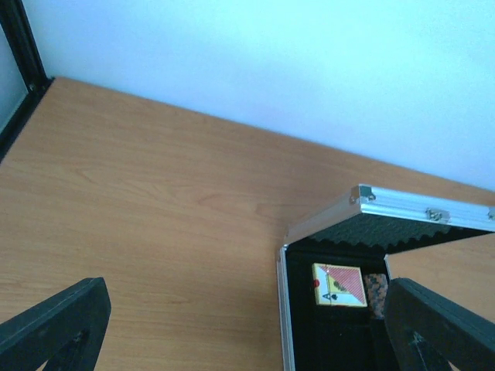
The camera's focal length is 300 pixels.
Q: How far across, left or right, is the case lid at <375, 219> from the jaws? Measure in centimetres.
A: 14.8 centimetres to the right
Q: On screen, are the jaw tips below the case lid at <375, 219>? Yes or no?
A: yes
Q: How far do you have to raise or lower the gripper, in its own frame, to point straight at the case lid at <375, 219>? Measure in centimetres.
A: 10.8 centimetres down
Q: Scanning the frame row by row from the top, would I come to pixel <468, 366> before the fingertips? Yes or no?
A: no
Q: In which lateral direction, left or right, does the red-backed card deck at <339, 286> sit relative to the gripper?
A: right
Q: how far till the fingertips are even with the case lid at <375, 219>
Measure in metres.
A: ~0.227 metres
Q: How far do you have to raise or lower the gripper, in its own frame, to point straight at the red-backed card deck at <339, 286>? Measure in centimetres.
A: 28.5 centimetres down
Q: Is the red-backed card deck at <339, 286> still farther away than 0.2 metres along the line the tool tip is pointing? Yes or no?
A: yes
